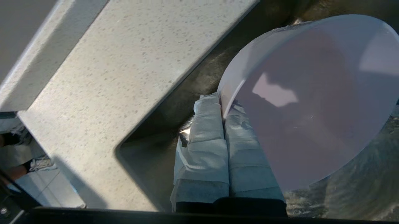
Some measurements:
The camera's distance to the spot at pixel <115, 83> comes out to 29.3 cm.
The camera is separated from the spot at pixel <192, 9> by 27.1 cm.
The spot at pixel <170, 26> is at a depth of 27.7 cm.
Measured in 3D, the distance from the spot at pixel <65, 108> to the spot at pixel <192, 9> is 24.5 cm.
